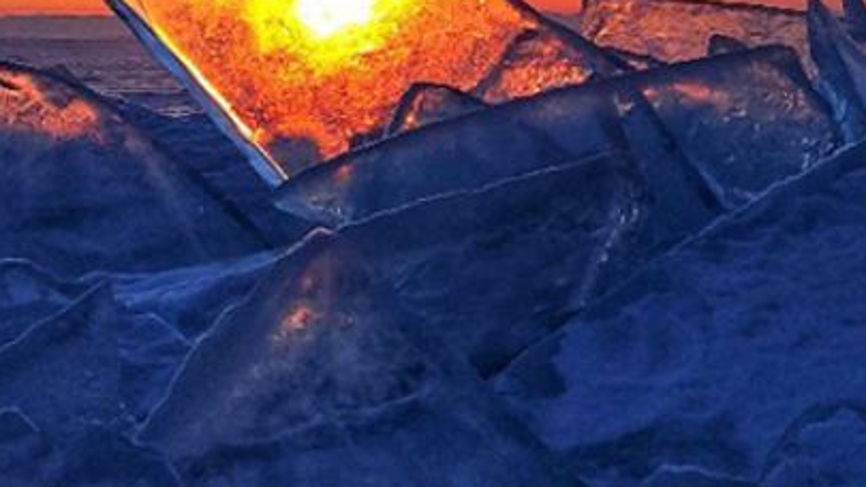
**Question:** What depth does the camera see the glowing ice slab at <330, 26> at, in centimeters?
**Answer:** approximately 313.3 centimeters

